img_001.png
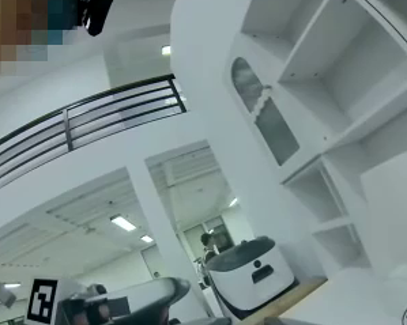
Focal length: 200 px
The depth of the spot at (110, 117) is nine feet.
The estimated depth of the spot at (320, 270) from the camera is four feet.
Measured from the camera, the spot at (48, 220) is nine feet away.
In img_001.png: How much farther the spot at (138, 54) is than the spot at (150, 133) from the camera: six feet.
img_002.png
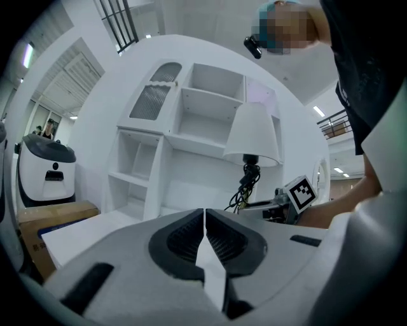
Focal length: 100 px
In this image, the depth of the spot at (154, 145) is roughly two feet.
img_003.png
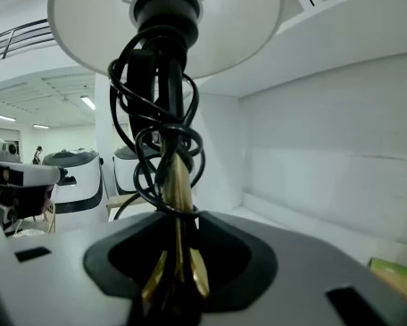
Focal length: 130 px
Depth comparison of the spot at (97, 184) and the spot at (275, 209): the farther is the spot at (97, 184).
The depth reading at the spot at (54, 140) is ten feet.
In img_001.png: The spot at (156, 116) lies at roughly nine feet from the camera.
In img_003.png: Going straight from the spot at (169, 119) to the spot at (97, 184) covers four feet.
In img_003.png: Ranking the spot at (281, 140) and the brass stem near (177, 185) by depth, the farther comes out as the spot at (281, 140).
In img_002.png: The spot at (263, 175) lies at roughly two feet from the camera.
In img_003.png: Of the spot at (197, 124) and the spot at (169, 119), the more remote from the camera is the spot at (197, 124).
